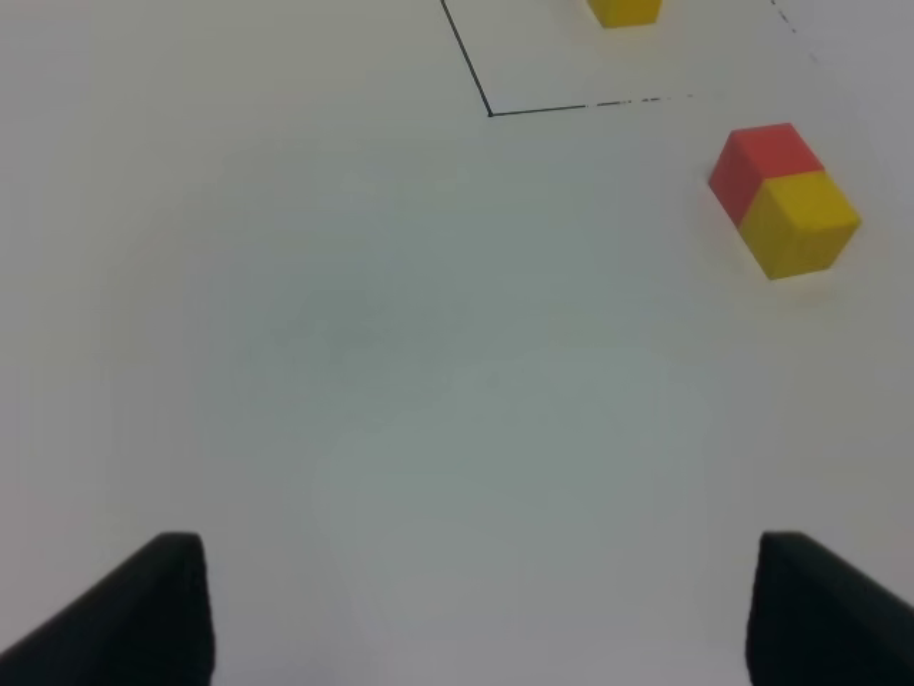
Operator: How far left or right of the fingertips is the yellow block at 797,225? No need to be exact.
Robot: Right: 165 millimetres
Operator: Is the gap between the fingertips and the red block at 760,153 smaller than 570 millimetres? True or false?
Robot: True
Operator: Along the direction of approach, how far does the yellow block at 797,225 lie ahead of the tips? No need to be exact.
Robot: 322 millimetres
